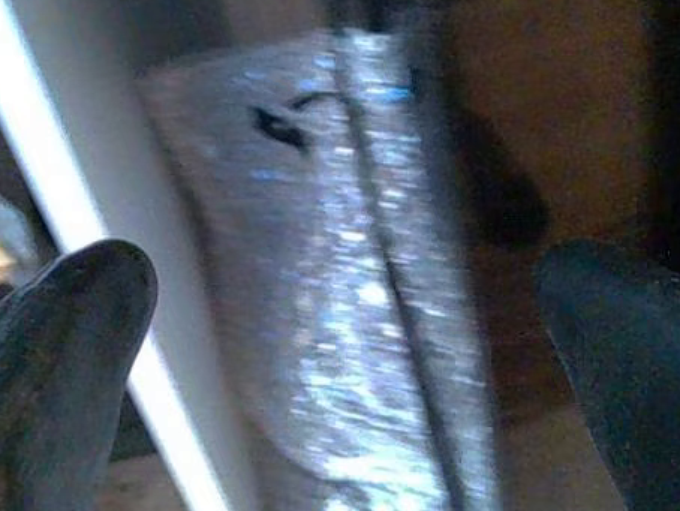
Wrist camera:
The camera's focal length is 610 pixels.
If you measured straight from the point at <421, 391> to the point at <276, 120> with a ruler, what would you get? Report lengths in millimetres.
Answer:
125 millimeters.
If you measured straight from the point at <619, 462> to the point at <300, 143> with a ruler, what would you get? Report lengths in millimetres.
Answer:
194 millimeters.
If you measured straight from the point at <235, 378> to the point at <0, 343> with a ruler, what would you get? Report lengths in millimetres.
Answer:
289 millimeters.
